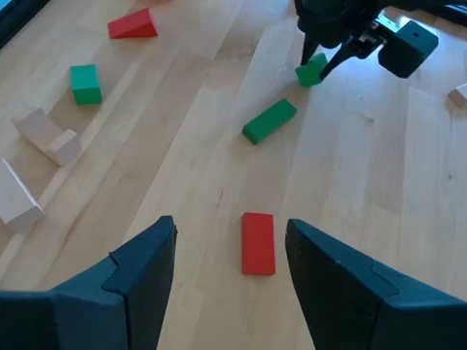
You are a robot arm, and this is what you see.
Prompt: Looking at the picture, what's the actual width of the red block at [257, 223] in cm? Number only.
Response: 3.2

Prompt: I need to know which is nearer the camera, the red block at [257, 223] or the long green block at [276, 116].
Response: red block

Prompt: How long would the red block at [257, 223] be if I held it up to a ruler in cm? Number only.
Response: 6.2

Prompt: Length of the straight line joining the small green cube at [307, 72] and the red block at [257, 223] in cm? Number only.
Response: 22.9

